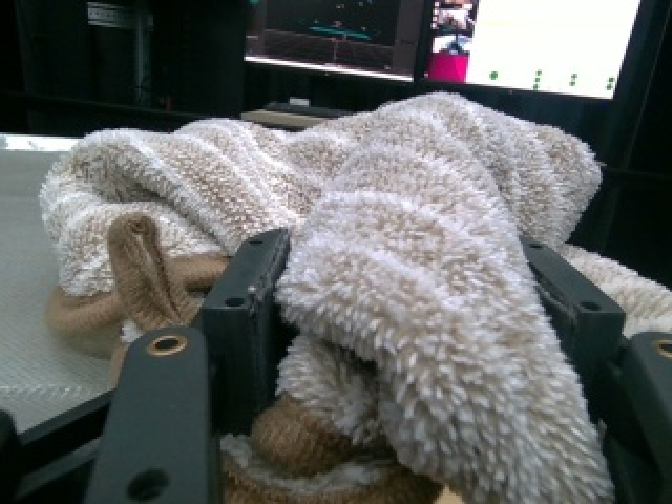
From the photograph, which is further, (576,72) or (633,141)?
(576,72)

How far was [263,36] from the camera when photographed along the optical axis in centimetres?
146.7

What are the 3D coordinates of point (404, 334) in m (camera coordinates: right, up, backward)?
(0.010, -0.013, -0.069)

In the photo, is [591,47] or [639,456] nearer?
[639,456]

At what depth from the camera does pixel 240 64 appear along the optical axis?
1485 mm

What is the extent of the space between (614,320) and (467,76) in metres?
1.542

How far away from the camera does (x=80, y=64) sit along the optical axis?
1386 millimetres

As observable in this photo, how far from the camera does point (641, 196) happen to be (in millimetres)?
1057

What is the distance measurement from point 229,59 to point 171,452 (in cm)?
164.6

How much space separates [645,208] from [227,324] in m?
1.246

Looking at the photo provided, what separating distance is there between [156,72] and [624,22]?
1677 millimetres

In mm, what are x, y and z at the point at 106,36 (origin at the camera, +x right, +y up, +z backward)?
(-868, 814, -1742)

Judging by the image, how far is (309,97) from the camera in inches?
63.99

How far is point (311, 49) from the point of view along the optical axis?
149.1 centimetres

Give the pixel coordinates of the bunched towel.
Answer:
(402, 198)

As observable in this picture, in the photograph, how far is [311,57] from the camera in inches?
59.13

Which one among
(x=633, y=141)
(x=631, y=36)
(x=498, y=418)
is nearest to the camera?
(x=498, y=418)

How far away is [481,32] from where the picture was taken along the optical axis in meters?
1.393
